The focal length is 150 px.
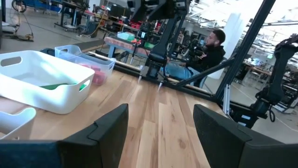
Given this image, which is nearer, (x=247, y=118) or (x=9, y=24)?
(x=247, y=118)

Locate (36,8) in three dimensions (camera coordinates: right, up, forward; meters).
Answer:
(-3.767, 2.553, 4.934)

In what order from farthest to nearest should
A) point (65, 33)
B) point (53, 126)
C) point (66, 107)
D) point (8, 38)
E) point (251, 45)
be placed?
point (65, 33), point (8, 38), point (251, 45), point (66, 107), point (53, 126)

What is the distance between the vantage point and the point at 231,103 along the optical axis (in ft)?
2.536

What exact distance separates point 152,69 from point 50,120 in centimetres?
50.7

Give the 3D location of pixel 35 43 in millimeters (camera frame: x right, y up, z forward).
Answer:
(-2618, 957, 3415)

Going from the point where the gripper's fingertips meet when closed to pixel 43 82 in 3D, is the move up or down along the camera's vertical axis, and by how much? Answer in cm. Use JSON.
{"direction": "up", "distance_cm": 2.8}

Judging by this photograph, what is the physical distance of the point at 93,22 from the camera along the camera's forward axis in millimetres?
5067

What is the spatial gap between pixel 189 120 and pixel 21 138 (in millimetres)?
445

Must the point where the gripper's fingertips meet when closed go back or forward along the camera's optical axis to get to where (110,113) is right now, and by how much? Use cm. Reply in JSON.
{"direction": "back", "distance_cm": 2.2}

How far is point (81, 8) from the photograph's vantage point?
4.846m

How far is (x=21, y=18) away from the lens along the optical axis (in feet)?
14.497

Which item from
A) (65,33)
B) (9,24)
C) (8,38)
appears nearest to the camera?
(8,38)

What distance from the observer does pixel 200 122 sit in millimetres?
95

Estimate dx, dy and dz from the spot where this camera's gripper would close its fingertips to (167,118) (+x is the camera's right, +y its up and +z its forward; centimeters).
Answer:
(4.4, -8.5, 37.2)

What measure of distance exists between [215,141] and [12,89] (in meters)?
0.412

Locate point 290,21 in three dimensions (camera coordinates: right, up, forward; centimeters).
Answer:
(371.8, 170.0, 396.5)

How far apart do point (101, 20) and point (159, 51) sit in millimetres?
4926

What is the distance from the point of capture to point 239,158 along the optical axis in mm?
62

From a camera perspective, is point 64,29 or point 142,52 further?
point 64,29

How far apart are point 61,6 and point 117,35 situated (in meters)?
4.379

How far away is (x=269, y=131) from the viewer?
2.951 metres

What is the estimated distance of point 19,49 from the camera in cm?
288.6

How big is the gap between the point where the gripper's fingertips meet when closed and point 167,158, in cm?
26.1

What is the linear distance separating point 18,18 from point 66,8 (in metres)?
1.360

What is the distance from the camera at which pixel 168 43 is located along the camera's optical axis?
70.6 centimetres

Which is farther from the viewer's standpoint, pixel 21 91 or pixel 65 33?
pixel 65 33
